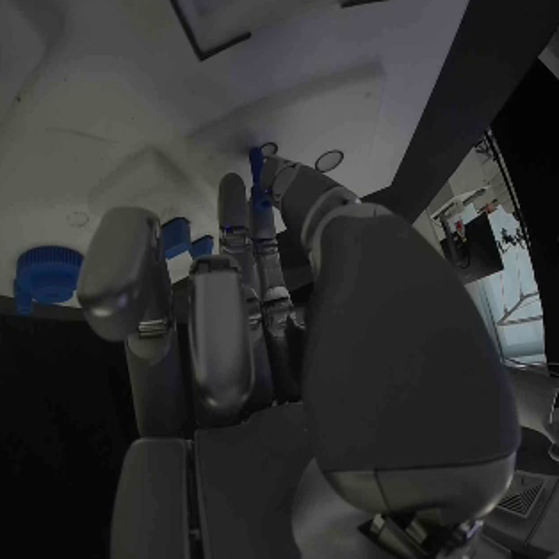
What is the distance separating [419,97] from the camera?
0.415 feet

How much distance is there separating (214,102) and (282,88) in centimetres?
3.2

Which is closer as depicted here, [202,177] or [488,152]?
[202,177]

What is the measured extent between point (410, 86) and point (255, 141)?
0.331 ft

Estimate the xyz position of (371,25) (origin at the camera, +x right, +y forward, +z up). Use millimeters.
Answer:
(38, 77, 90)

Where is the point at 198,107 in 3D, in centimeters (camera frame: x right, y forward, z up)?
(-3.9, 9.8, 6.2)

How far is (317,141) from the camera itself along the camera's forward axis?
137mm

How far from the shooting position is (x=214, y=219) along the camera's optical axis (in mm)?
182

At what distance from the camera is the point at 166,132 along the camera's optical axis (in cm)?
10.3

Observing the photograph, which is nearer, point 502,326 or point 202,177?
point 202,177

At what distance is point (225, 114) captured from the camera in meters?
0.106

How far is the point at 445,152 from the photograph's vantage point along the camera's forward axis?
21.4 cm

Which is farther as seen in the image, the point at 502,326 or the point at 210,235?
the point at 502,326

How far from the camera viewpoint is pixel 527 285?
88.34 inches

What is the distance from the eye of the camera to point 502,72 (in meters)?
0.108

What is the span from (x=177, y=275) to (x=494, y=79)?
1.155 ft

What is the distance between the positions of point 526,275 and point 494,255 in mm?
2247

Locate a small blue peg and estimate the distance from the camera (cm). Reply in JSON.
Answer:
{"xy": [255, 162], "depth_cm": 12.5}
